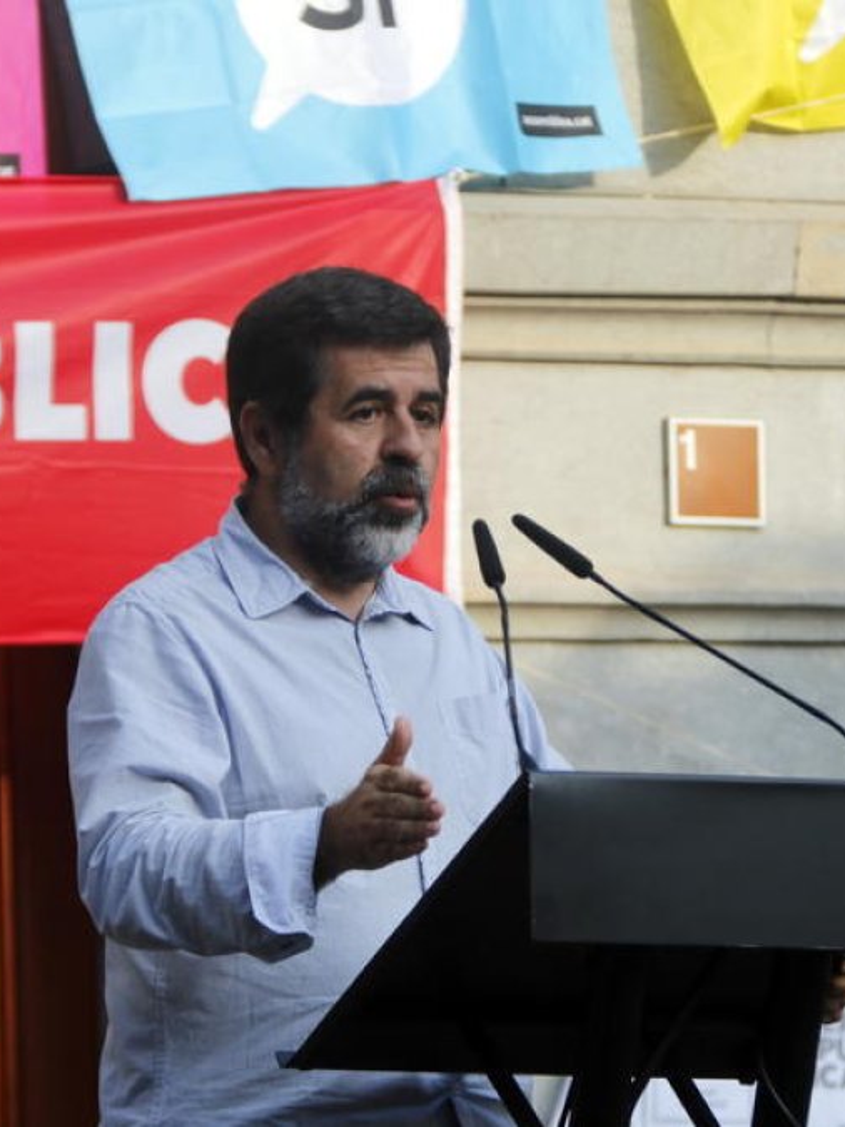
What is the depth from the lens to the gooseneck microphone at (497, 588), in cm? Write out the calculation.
Edges: (480, 518), (532, 771)
Physical span parallel to the image plane ~ 31.3 cm
Apparent span = sqrt((532 - 480)**2 + (771 - 518)**2) = 258 px
Focal length ~ 6570 px
Depth = focal length * physical span / apparent span = 6570 * 31.3 / 258 = 797.1 cm
